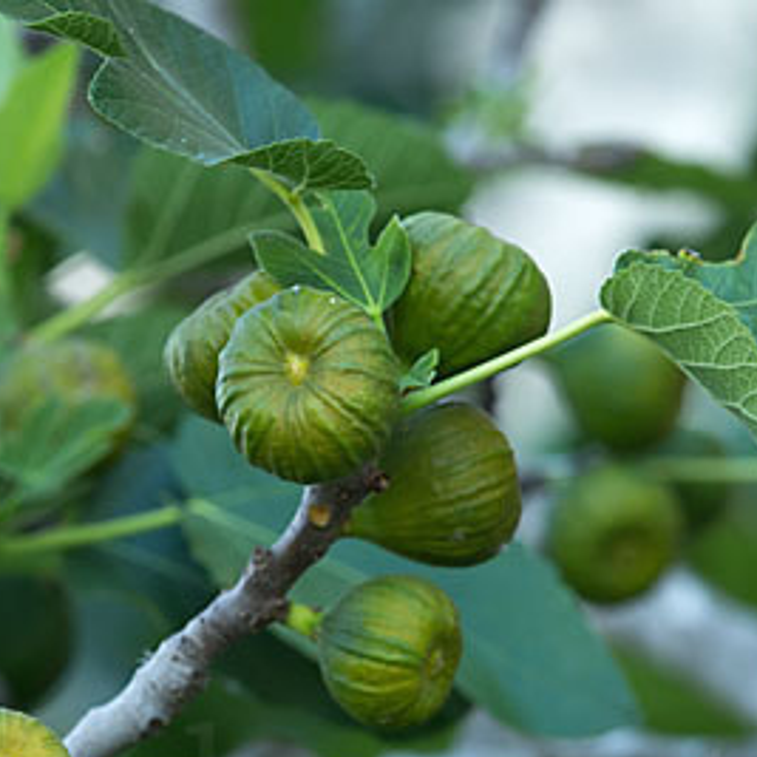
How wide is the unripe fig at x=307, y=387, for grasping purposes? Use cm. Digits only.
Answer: 3.6
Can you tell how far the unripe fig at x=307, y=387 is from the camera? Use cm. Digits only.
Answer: 55.9
